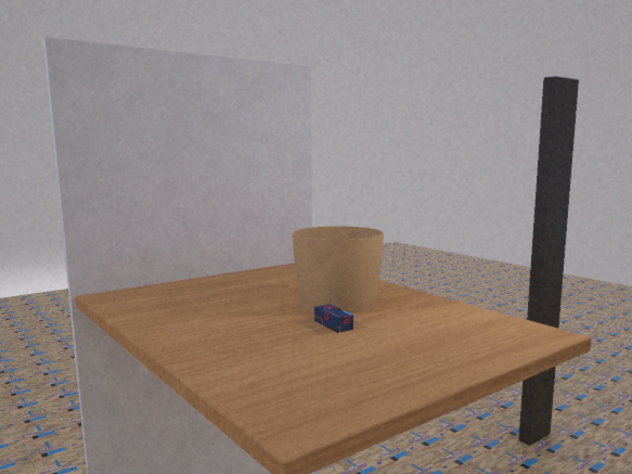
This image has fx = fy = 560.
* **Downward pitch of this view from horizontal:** 9°
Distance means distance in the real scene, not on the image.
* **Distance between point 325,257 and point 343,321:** 15.6 cm
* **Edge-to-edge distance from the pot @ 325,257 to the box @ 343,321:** 2.3 cm
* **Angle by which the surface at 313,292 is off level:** 83°
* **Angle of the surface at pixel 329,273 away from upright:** 6°
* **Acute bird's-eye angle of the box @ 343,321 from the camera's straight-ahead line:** 29°
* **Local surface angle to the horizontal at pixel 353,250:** 87°
